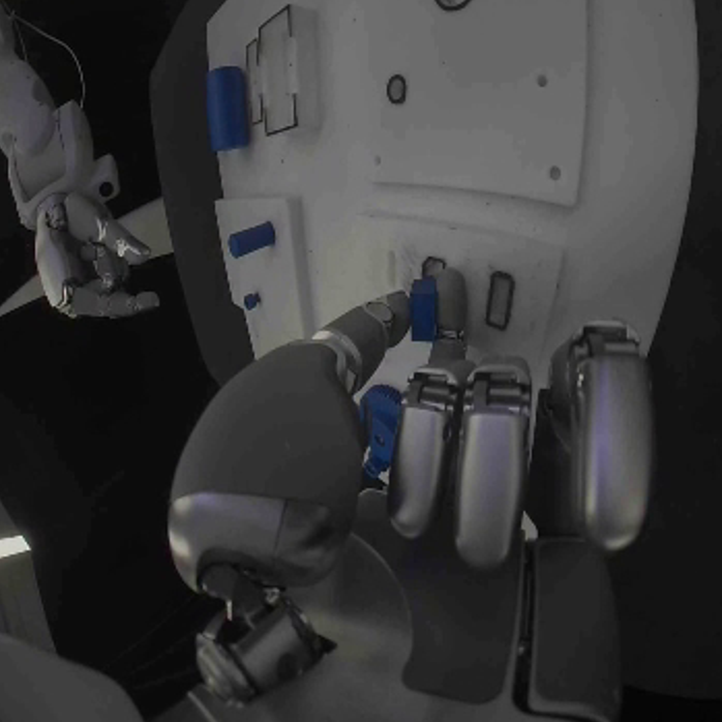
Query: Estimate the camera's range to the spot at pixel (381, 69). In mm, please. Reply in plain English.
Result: Relative to the camera, the spot at pixel (381, 69) sits at a depth of 112 mm.
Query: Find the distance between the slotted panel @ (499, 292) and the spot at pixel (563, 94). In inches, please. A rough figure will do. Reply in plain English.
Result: The direct distance between the slotted panel @ (499, 292) and the spot at pixel (563, 94) works out to 3 in.
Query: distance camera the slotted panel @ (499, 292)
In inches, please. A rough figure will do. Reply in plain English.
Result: In camera coordinates, the slotted panel @ (499, 292) has a depth of 5 in.
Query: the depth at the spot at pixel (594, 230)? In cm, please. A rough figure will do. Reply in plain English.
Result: The camera is separated from the spot at pixel (594, 230) by 9 cm.
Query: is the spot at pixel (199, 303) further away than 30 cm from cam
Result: yes
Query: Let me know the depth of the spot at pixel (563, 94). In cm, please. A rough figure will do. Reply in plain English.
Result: The spot at pixel (563, 94) appears at a camera distance of 7 cm.
